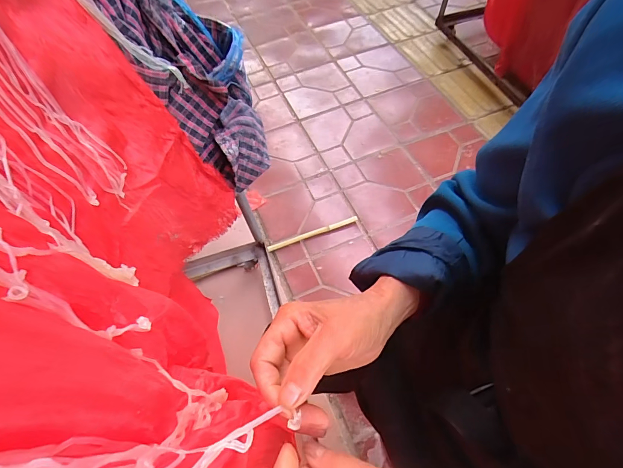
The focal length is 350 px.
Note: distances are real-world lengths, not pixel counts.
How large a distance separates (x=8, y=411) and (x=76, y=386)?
0.03 metres

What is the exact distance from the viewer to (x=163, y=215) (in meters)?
0.41

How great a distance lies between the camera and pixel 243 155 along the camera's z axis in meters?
0.50

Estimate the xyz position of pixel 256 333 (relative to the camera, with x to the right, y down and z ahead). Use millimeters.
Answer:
(-165, 299, 1039)

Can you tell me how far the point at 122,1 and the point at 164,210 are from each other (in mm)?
244

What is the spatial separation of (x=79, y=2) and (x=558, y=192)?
41.9cm

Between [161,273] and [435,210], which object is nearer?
[435,210]

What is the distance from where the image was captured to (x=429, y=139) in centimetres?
140.7

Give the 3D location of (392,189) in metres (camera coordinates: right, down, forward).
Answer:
(0.294, -0.161, 1.256)

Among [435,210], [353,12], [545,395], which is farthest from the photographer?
[353,12]

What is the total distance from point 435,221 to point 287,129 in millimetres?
1210

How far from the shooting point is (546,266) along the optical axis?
0.694 feet

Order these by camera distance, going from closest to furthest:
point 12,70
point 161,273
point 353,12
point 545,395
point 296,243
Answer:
point 545,395 → point 12,70 → point 161,273 → point 296,243 → point 353,12

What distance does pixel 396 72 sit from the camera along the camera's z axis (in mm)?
1679

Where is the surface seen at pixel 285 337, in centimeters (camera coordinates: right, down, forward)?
(-1.9, 7.5, 25.1)

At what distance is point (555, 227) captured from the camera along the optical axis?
207 millimetres

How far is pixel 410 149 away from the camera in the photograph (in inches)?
53.80

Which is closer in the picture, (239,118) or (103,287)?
(103,287)

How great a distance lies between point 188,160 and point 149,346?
0.827 feet

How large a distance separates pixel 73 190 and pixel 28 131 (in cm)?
5.1

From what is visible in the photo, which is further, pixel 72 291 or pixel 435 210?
pixel 435 210

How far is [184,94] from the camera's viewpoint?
1.422 ft

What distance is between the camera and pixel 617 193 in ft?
0.57
